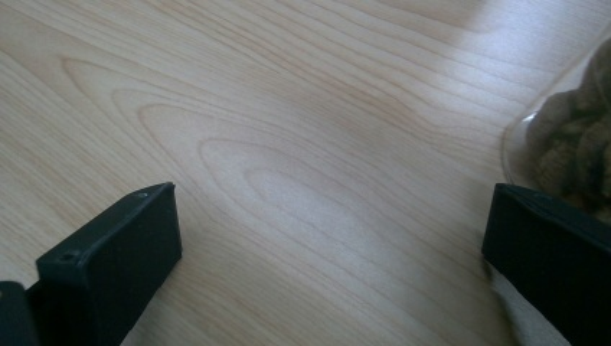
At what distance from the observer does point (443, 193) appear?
0.350 ft

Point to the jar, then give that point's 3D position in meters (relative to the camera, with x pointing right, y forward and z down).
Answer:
[568,142], at (0.077, 0.090, -0.009)

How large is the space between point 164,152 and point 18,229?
50 mm

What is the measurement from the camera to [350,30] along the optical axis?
0.471 feet

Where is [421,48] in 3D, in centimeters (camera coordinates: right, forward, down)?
(5.2, 13.9, -5.6)

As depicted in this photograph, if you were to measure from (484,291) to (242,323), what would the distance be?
2.80 inches

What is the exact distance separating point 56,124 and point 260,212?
3.36 inches

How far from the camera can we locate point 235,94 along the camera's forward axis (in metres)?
0.125

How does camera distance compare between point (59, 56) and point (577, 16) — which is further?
point (577, 16)

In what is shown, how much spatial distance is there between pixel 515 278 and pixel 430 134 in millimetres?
59

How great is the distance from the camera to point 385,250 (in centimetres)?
9.7

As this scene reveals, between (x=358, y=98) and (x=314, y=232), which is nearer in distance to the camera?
(x=314, y=232)

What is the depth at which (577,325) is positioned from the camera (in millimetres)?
62

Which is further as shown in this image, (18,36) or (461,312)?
(18,36)

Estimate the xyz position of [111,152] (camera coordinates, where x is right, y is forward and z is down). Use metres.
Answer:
(-0.069, 0.111, -0.007)

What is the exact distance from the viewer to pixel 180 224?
10.0 centimetres

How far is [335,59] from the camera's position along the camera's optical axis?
5.32 inches

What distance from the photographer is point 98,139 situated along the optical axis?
114 millimetres
